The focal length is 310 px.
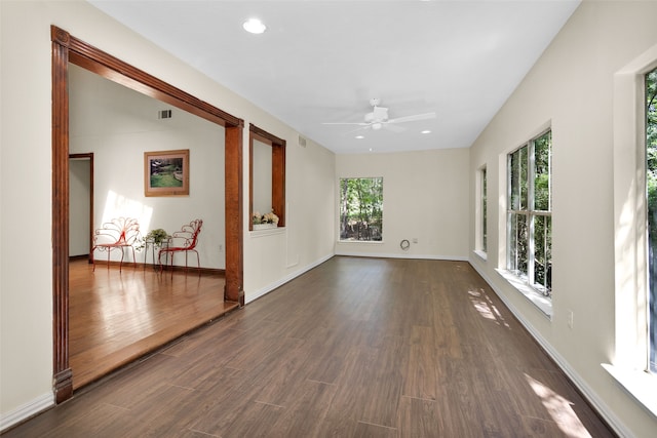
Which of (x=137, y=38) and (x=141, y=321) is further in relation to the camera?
(x=141, y=321)

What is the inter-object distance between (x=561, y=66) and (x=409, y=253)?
18.7 feet

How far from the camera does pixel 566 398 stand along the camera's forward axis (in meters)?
2.00

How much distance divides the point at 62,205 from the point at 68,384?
113 cm

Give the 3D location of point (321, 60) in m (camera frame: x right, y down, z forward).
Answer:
(-0.06, -1.52, 2.98)

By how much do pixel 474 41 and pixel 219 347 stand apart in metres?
3.44

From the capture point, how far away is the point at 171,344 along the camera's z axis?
2807mm

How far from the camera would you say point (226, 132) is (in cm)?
390

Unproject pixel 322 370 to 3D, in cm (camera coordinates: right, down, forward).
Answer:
(-4, 114, 235)

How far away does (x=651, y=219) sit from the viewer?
1679 millimetres

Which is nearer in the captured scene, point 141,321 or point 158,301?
point 141,321

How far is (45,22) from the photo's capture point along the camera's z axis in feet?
6.19

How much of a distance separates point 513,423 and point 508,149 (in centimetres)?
325

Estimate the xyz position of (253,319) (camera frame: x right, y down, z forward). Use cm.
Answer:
(-83, 111, 345)

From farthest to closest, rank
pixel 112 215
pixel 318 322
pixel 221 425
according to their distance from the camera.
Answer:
1. pixel 112 215
2. pixel 318 322
3. pixel 221 425

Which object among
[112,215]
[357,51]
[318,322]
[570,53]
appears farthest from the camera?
[112,215]

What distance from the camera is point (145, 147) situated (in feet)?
19.8

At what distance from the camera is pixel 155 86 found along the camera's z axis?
2.72m

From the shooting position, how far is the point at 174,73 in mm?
2930

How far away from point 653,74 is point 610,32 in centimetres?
35

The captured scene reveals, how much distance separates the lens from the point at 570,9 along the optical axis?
2207 millimetres

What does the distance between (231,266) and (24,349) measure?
2193 mm
